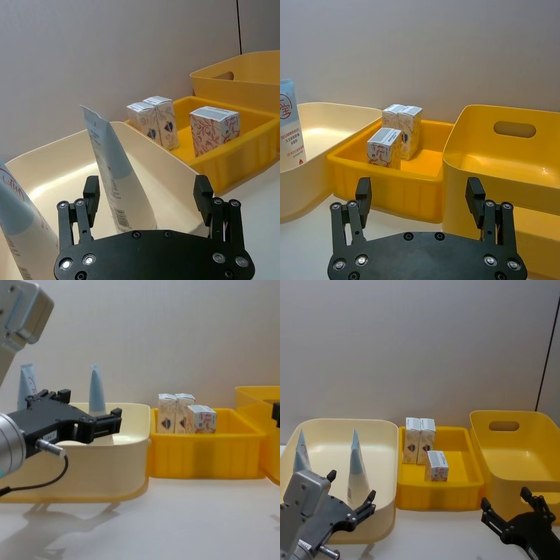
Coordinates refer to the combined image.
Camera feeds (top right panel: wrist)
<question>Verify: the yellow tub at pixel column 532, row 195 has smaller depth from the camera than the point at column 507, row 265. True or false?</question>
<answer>False</answer>
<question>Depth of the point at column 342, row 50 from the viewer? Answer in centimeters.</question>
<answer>54.2</answer>
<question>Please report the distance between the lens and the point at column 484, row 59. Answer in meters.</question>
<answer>0.459</answer>
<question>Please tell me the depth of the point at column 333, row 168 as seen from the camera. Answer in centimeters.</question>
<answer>33.7</answer>
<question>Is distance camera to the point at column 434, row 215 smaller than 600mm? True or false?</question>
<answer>True</answer>
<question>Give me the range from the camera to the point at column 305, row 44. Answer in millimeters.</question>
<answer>565</answer>
